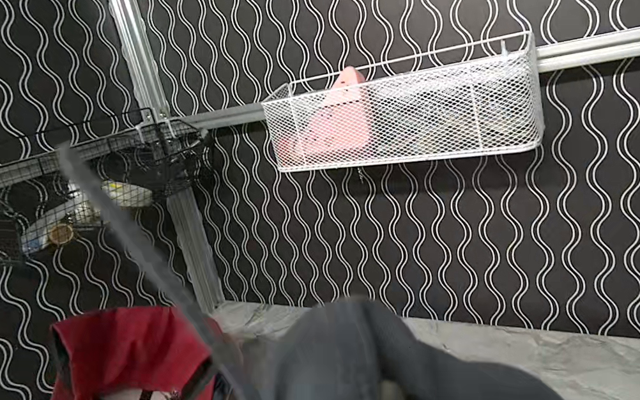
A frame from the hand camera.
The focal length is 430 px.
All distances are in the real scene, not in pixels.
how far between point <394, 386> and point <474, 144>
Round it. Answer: That's roughly 20 inches.
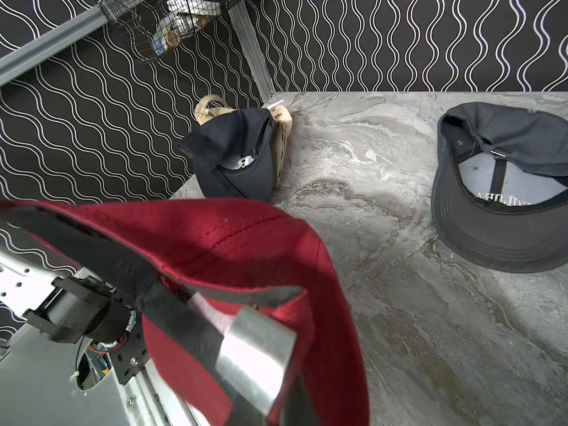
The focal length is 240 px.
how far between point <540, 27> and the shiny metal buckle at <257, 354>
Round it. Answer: That's roughly 26 inches.
